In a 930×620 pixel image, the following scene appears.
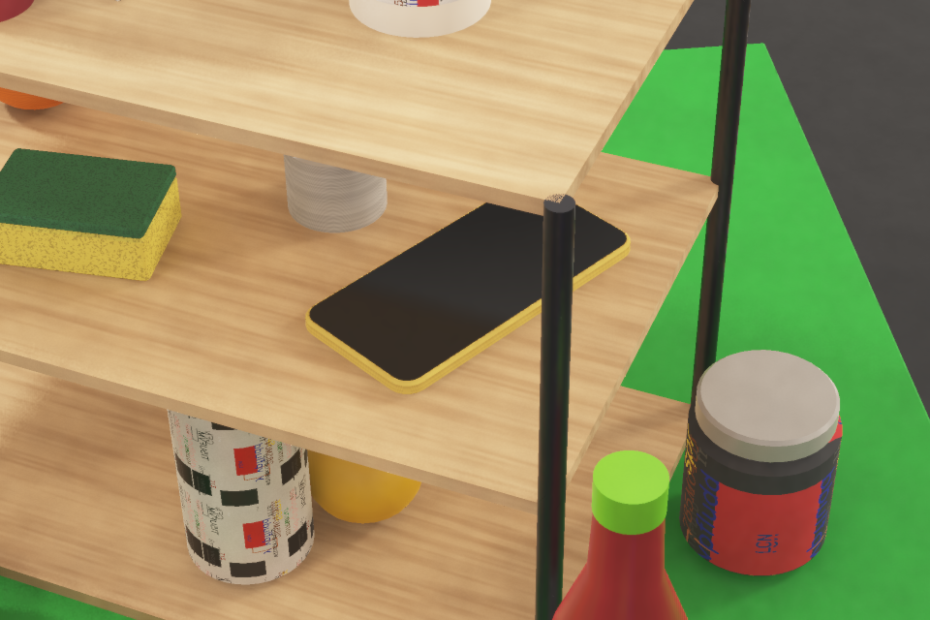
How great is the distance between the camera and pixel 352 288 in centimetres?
93.1

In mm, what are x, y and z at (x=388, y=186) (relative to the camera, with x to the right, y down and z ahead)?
(-40, -65, 1009)

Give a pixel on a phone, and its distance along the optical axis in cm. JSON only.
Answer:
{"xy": [453, 294], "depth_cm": 92.7}

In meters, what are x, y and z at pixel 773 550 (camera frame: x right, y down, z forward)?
(0.161, 0.126, 1.004)

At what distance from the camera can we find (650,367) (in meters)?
1.154

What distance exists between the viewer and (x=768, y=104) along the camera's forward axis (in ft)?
4.492

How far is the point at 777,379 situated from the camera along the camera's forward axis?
39.21 inches

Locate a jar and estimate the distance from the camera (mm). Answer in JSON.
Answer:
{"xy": [760, 462], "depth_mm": 971}

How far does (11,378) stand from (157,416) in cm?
9.7

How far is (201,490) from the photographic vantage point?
38.07 inches

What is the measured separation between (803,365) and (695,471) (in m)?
0.079

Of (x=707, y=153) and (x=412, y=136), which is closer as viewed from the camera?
(x=412, y=136)

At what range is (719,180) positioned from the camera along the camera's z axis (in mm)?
1005

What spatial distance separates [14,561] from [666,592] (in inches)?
15.82

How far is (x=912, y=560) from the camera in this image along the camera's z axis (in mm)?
1032

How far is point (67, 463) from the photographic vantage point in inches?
42.68

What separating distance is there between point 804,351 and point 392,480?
0.294 metres

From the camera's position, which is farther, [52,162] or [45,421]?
[45,421]

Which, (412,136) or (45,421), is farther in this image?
(45,421)
